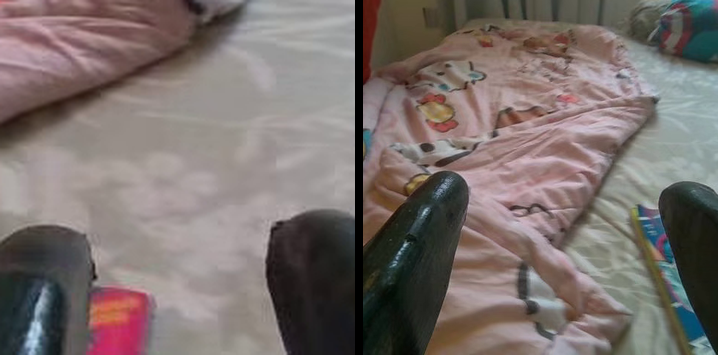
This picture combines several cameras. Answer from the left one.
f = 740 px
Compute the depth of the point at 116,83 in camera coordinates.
Approximately 23.5 in.
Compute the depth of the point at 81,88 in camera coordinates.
Approximately 22.4 in.
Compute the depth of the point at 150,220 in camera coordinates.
Approximately 18.3 in.
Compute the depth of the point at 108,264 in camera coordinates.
Approximately 16.9 in.
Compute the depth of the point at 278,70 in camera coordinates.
Approximately 24.8 in.
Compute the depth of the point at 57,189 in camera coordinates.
Approximately 19.1 in.
